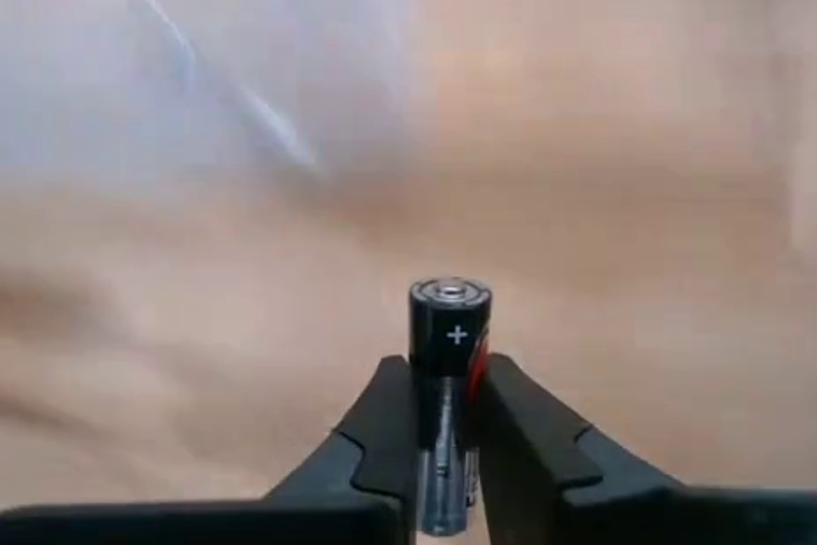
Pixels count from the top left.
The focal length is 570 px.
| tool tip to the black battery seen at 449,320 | 2.4 cm |
